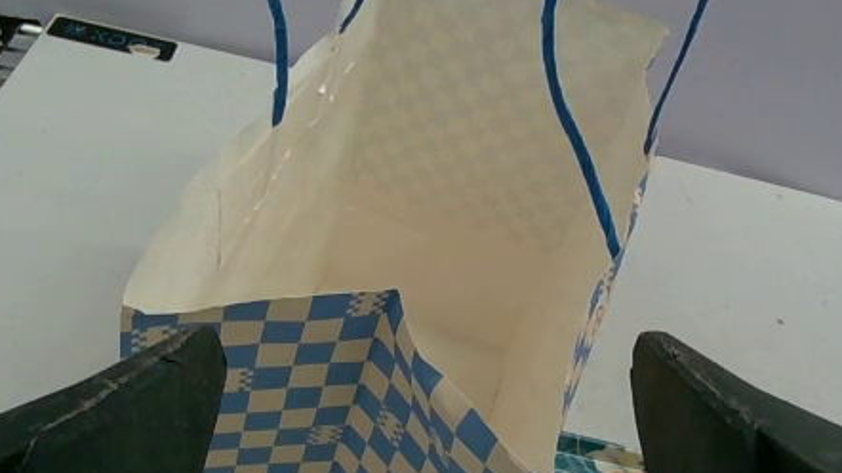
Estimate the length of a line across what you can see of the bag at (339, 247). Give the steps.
Real size ≈ 14.2 cm
Edges: (183, 199), (595, 328)
Size in the image = √((595 − 183)² + (328 − 199)²) = 432 px
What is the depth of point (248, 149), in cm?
26.4
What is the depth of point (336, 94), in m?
0.375
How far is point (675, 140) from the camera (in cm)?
81.7
